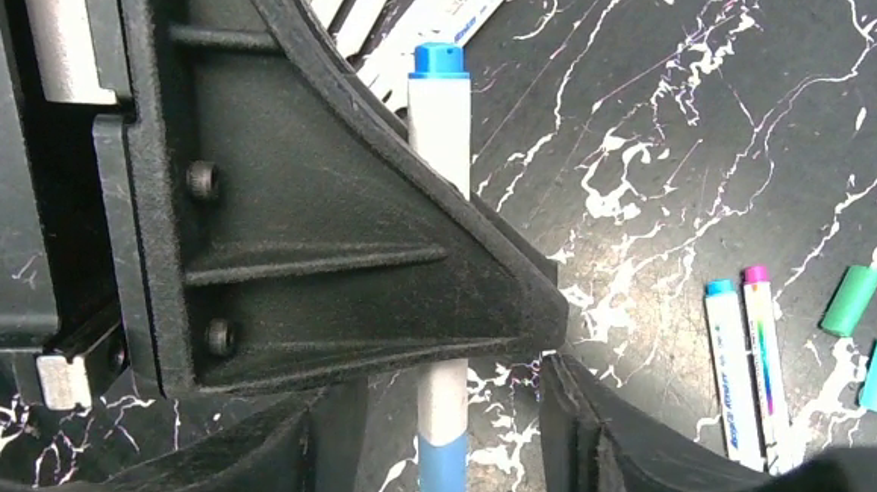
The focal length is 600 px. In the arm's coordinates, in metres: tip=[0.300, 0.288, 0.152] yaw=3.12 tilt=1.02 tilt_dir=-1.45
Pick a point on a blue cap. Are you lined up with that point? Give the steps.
Blue cap: pixel (435, 59)
Going straight down, the gripper lands at: (453, 363)
Gap right in the picture ~ 0.005 m, after correcting for the viewing angle (in raw pixels, the point is left of the landing spot)
Gap up in the picture ~ 0.061 m
Picture right, in the arm's axes = (cos(yaw), sin(yaw)) = (cos(3.12), sin(3.12)) = (-1.000, 0.022)
Picture up, in the arm's axes = (-sin(yaw), cos(yaw)) = (-0.022, -1.000)
Move = gap right * picture right + gap up * picture up = 0.005 * (-1.000, 0.022) + 0.061 * (-0.022, -1.000) = (-0.006, -0.061) m
New position = tip + move = (0.300, 0.288) + (-0.006, -0.061) = (0.294, 0.227) m
Distance to move = sqrt((-0.006)**2 + (-0.061)**2) = 0.061 m
Lined up (within 0.02 m)? 0.061 >= 0.02, so no
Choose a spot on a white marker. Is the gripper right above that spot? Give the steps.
White marker: pixel (721, 302)
Going straight down, the gripper lands at: (453, 363)
Gap right in the picture ~ 0.087 m
Gap up in the picture ~ 0.027 m
Picture right, in the arm's axes = (cos(yaw), sin(yaw)) = (cos(3.12), sin(3.12)) = (-1.000, 0.022)
Picture up, in the arm's axes = (-sin(yaw), cos(yaw)) = (-0.022, -1.000)
Move = gap right * picture right + gap up * picture up = 0.087 * (-1.000, 0.022) + 0.027 * (-0.022, -1.000) = (-0.088, -0.025) m
New position = tip + move = (0.300, 0.288) + (-0.088, -0.025) = (0.212, 0.263) m
Distance to move = sqrt((-0.088)**2 + (-0.025)**2) = 0.091 m
Lined up (within 0.02 m)? 0.091 >= 0.02, so no
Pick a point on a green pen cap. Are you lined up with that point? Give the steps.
Green pen cap: pixel (859, 283)
Going straight down, the gripper lands at: (453, 363)
Gap right in the picture ~ 0.143 m
Gap up in the picture ~ 0.033 m
Picture right, in the arm's axes = (cos(yaw), sin(yaw)) = (cos(3.12), sin(3.12)) = (-1.000, 0.022)
Picture up, in the arm's axes = (-sin(yaw), cos(yaw)) = (-0.022, -1.000)
Move = gap right * picture right + gap up * picture up = 0.143 * (-1.000, 0.022) + 0.033 * (-0.022, -1.000) = (-0.144, -0.030) m
New position = tip + move = (0.300, 0.288) + (-0.144, -0.030) = (0.156, 0.258) m
Distance to move = sqrt((-0.144)**2 + (-0.030)**2) = 0.147 m
Lined up (within 0.02 m)? 0.147 >= 0.02, so no
